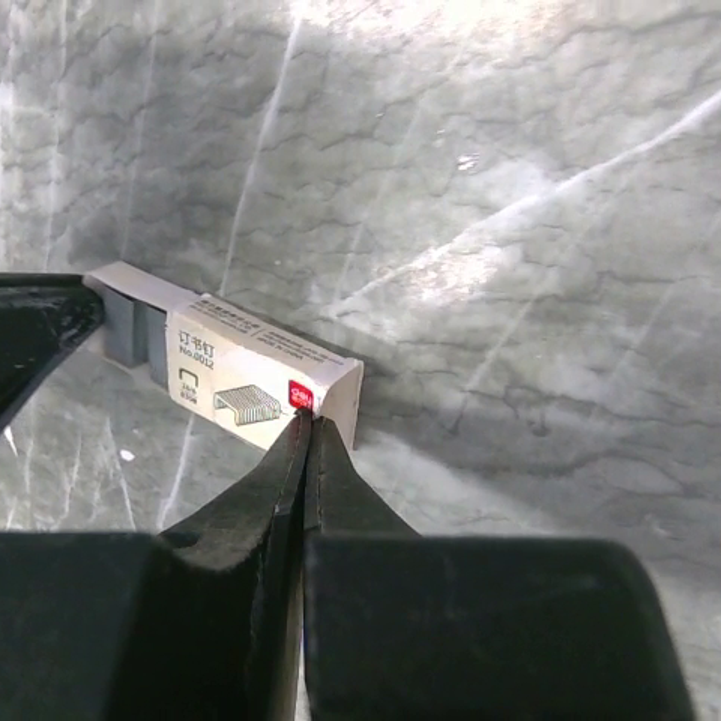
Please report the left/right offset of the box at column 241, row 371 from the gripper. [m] 0.019 meters left.
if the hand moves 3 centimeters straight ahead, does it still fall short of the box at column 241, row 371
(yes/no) No.
